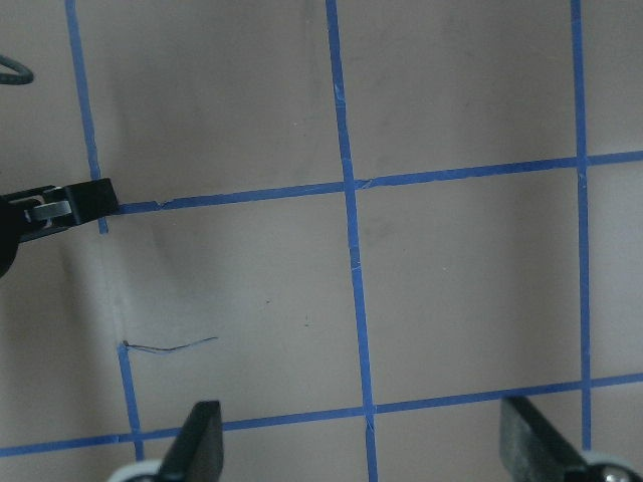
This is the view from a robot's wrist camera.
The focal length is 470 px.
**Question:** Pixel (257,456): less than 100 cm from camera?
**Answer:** Yes.

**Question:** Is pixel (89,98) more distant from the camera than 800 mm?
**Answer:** No.

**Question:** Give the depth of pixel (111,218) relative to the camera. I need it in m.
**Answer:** 0.464 m.

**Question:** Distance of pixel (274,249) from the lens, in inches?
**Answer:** 18.7 in.

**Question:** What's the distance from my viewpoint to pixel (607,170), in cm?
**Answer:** 47.8 cm.

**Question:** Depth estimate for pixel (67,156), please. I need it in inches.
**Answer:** 17.8 in.

